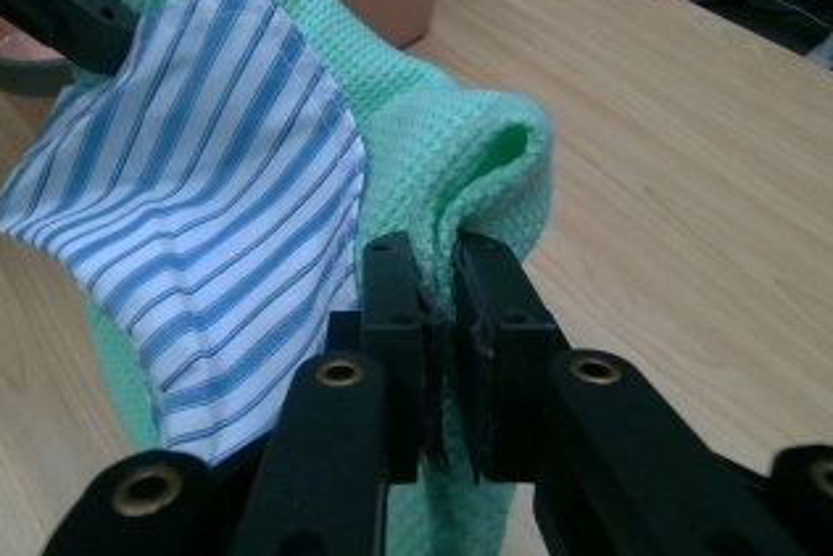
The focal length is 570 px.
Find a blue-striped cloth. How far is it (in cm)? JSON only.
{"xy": [185, 185], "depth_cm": 14.5}
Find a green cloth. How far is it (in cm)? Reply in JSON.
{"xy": [457, 140], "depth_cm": 9.9}
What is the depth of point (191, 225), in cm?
13.8
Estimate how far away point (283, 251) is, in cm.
12.7
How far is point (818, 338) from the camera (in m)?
0.255
